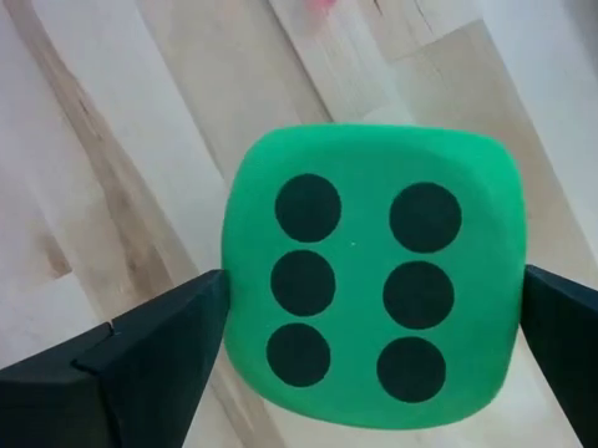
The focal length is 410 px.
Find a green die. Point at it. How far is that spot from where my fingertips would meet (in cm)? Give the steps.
Where the fingertips would meet: at (380, 292), depth ≈ 10.9 cm
Green die: at (375, 232), depth ≈ 9.6 cm
Ahead = object depth − fingertip depth = 9.6 − 10.9 = -1.3 cm
Right of the fingertips ≈ -0.2 cm
Down from the fingertips ≈ -1.6 cm
Straight-line distance = √(ahead² + right² + down²) = √((-1.3)² + (-0.2)² + (-1.6)²) = 2.1 cm
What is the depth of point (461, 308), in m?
0.095
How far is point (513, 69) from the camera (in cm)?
16.9
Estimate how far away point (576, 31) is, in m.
0.165
